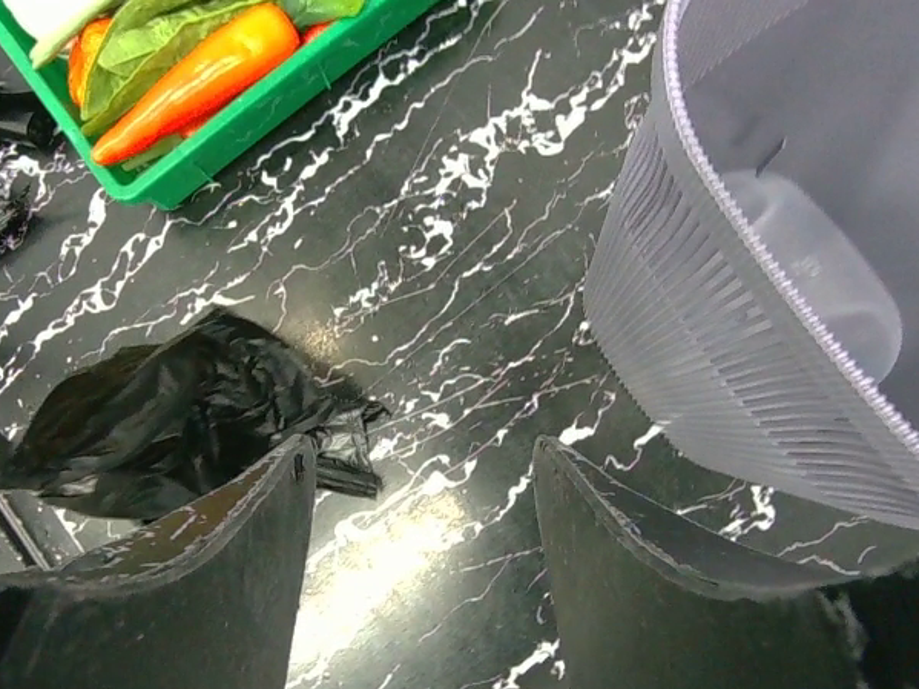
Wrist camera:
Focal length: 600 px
The black trash bag seen at [143, 430] stays where it is. Does the carrot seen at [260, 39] need to move up or down in the image to get there?
Answer:
down
which way from the carrot are the jaws in the image, right or left?
Answer:
right
Is 26 cm of forward travel enough to carry the fingertips beyond the point where they line up with the carrot?
Answer:
nope
To be centred horizontally in the shot, must the black trash bag seen at [143, 430] move to the right or to the left?
Answer:
right
does moving the black trash bag seen at [143, 430] to the carrot mean bringing it closer to the camera or farther from the camera?
Answer:
farther
